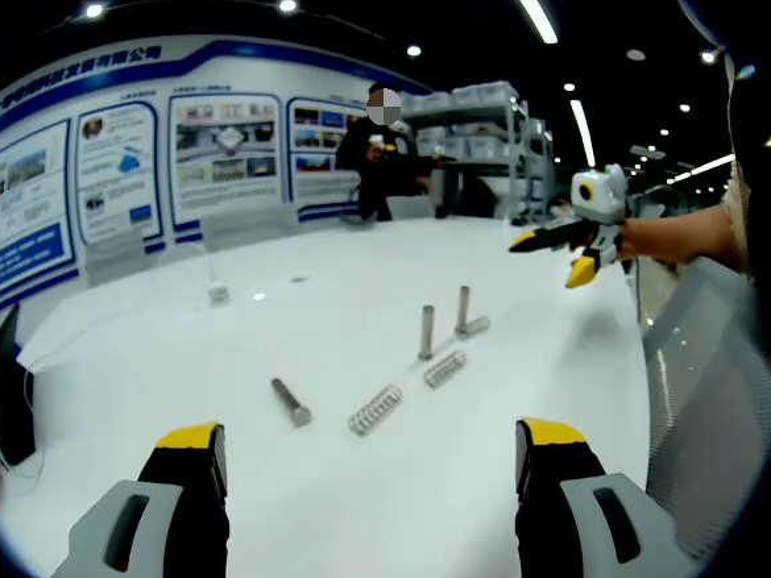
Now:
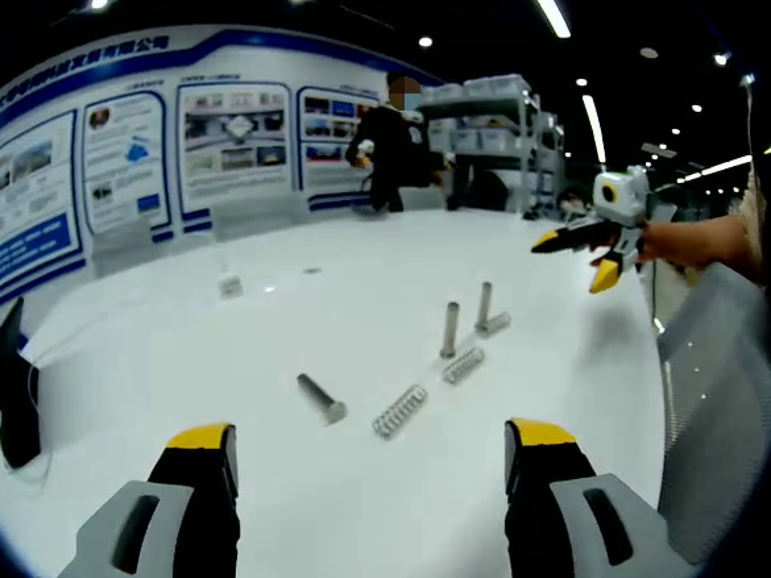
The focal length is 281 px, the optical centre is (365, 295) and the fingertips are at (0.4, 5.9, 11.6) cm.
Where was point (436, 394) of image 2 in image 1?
[413, 394]
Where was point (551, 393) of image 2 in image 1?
[533, 391]
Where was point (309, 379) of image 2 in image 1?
[281, 383]
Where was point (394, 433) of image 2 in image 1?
[369, 431]
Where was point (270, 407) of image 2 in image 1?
[250, 409]
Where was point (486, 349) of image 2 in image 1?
[468, 352]
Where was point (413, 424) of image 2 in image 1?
[388, 423]
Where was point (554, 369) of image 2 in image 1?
[536, 368]
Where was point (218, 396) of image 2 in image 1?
[202, 399]
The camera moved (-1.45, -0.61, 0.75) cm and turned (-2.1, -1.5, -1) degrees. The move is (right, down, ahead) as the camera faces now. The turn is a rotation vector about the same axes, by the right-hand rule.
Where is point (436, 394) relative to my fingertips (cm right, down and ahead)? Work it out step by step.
Match in image 1: (413, 394)
Lens distortion: too large to triangulate
Depth by eye ≈ 22.4 cm
Right of the camera ≈ 6.1 cm
Down from the camera ≈ 8.5 cm
Offset = (right, down, depth) - fingertips = (6.1, 8.5, 22.4) - (0.4, 5.9, 11.6) = (5.7, 2.6, 10.8) cm
Between the fingers? no
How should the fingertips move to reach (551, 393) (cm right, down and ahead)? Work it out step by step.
Match in image 1: (533, 391)
Lens distortion: too large to triangulate
Depth by eye ≈ 20.4 cm
Right of the camera ≈ 17.0 cm
Down from the camera ≈ 9.0 cm
Offset = (right, down, depth) - fingertips = (17.0, 9.0, 20.4) - (0.4, 5.9, 11.6) = (16.6, 3.1, 8.8) cm
Between the fingers? no
